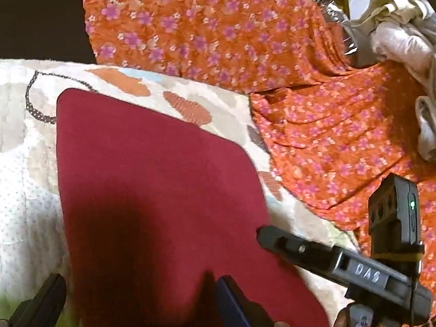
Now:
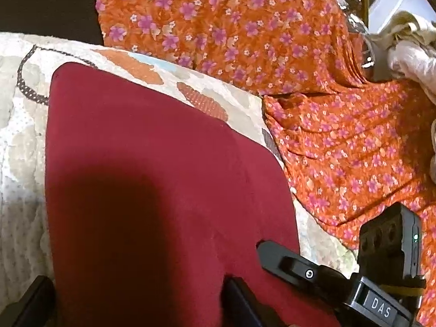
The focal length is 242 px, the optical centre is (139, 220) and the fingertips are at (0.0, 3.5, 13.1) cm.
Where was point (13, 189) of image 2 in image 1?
[32, 189]
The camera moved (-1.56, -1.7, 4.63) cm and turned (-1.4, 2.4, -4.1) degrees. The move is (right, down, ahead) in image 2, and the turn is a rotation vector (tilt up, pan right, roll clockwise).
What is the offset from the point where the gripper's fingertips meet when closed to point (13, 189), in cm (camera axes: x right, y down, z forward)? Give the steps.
In image 1: (32, 189)
Lens distortion: large, but it mostly cancels out here
Without the rotation = (32, 189) rotated by (1.4, -2.4, 4.1) degrees = (22, 174)
Shift in y = 174 - 189 = -15 px
Pixels from centre = 174 - 220 = -46 px
Depth = (focal length · move down - pixels from centre · move ahead) / shift = (242 · (-1.7) - (-46) · 4.63) / (-15) = (-411.4 - (-212.98)) / (-15) = -198.42 / (-15) = 13.2 cm
Right of the camera ≈ -7.7 cm
Down from the camera ≈ -1.8 cm
From the fingertips = (right, down, depth) - fingertips = (-7.7, -1.8, 13.2) - (0.0, 3.5, 13.1) = (-7.7, -5.3, 0.1) cm
Between the fingers? no
